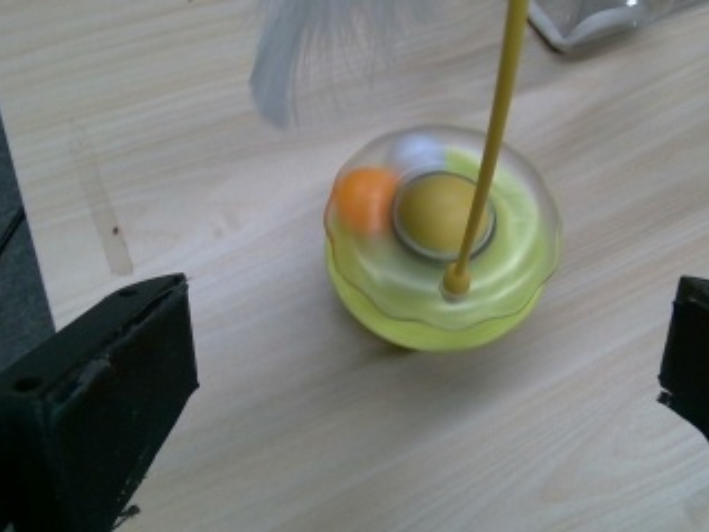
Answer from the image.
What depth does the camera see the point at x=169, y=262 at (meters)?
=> 0.219 meters
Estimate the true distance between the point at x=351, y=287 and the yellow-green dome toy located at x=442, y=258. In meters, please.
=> 0.033 meters
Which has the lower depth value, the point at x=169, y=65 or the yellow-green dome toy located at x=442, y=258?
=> the yellow-green dome toy located at x=442, y=258
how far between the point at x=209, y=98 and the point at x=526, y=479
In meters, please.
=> 0.234 meters
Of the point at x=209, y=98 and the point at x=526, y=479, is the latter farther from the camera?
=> no
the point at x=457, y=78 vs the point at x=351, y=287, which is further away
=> the point at x=457, y=78
